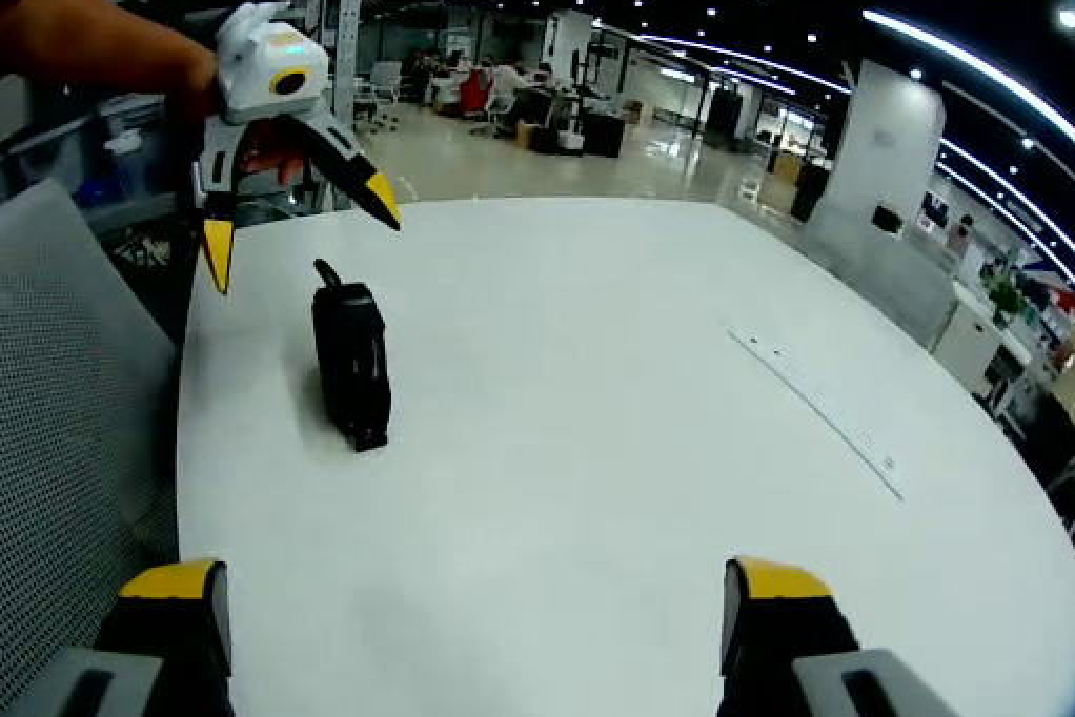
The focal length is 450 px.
How long is the tape measure near 350,366, measured along its longest visible side?
A) 340 mm B) 166 mm C) 238 mm D) 116 mm
-> D
